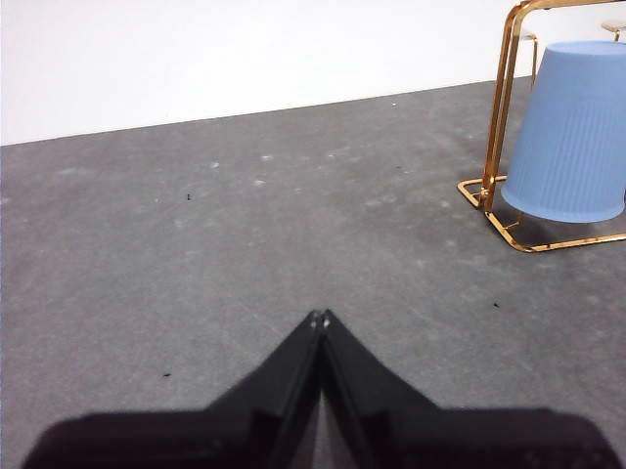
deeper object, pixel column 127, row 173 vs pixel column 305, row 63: pixel column 305, row 63
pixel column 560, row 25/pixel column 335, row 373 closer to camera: pixel column 335, row 373
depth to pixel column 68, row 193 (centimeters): 49.6
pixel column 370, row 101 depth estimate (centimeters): 70.9
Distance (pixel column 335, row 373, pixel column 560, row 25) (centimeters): 87.8
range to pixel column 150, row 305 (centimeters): 32.4
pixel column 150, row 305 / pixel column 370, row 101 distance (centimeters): 51.0
